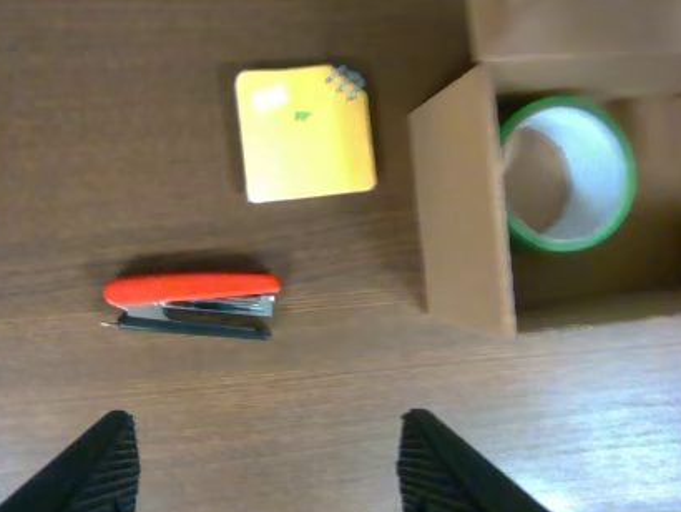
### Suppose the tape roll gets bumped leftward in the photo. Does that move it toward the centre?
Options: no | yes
yes

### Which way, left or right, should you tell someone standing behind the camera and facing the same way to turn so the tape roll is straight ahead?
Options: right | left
right

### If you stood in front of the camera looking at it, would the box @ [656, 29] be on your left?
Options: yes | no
yes

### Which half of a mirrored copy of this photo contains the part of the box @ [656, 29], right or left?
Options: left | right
left

